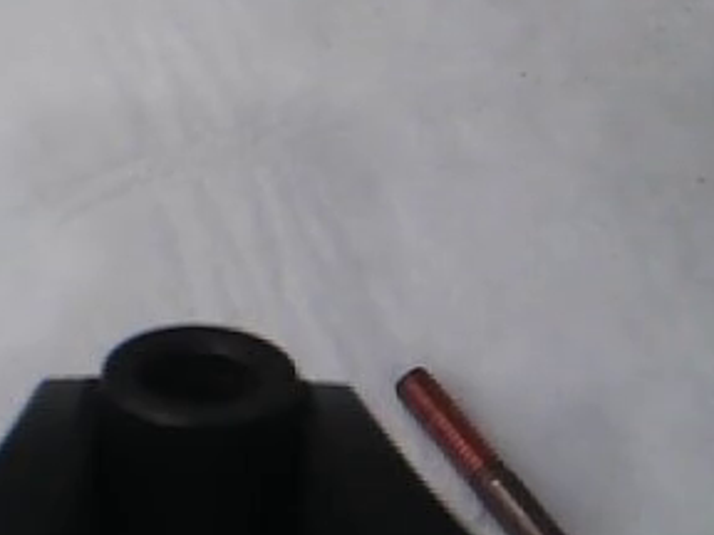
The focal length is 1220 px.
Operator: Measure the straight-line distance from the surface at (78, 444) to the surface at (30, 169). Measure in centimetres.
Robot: Around 21.5 centimetres.
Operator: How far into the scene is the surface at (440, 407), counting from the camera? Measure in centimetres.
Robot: Around 28.2 centimetres.
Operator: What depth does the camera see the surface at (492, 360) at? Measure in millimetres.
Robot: Around 296 millimetres.
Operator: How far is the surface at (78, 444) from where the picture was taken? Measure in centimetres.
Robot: Around 10.0 centimetres.
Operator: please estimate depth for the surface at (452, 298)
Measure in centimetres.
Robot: Around 30.1 centimetres.
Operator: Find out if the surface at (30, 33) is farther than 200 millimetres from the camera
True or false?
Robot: True.
